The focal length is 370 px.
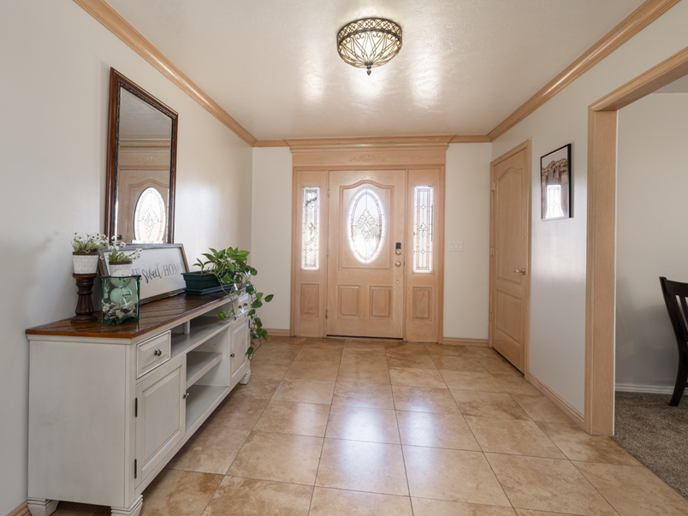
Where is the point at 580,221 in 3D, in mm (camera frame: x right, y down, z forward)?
(1654, -264, 2786)

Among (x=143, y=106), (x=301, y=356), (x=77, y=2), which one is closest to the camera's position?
(x=77, y=2)

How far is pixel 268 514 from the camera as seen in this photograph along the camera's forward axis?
174 centimetres

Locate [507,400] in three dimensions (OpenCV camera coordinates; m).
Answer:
(1.31, 1.16, 3.20)

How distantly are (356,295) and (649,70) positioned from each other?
346 cm

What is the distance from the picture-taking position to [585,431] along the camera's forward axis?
2.71 m

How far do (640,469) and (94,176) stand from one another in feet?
11.4

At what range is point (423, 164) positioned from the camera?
15.6ft

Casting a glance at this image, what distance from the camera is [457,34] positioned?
2386 mm

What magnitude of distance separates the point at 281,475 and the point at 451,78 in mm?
3052

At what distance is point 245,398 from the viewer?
2983 mm

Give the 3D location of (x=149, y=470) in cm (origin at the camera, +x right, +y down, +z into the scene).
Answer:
(-92, 100, 170)

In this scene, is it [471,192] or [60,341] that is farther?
[471,192]

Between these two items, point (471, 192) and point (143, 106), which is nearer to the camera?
point (143, 106)

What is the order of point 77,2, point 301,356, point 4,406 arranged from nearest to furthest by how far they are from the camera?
point 4,406 → point 77,2 → point 301,356

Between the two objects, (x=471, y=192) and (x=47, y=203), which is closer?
(x=47, y=203)

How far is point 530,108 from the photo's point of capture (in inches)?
140

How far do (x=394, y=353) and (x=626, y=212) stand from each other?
257 cm

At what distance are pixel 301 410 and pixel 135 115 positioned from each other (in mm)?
2366

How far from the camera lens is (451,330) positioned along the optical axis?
190 inches

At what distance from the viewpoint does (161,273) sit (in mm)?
2642

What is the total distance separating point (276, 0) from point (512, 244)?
319 cm

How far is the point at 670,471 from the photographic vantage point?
2.28 meters
